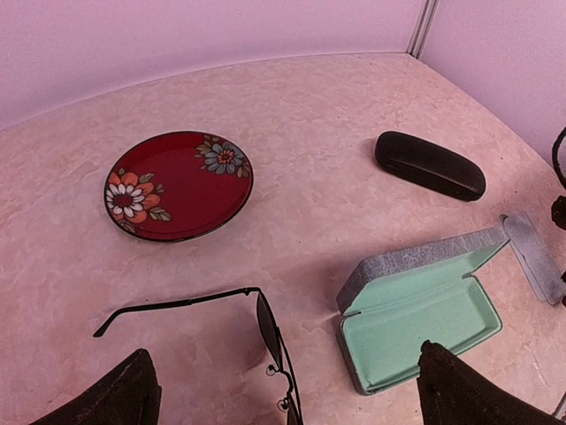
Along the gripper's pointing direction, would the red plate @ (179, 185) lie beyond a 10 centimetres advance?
Yes

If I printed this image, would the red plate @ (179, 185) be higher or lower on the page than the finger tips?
The red plate @ (179, 185) is higher in the image.

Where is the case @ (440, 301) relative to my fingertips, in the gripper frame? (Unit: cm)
Measured from the fingertips in the gripper frame, the case @ (440, 301) lies 15.3 centimetres right, 11.0 centimetres down and 14.2 centimetres forward.

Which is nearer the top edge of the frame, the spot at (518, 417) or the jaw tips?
The jaw tips are closer to the top edge than the spot at (518, 417).

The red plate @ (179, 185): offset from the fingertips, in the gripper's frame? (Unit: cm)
Go 11.0 centimetres left, 2.7 centimetres down and 23.7 centimetres forward.

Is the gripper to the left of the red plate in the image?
No

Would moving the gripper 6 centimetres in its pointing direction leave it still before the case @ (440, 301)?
Yes

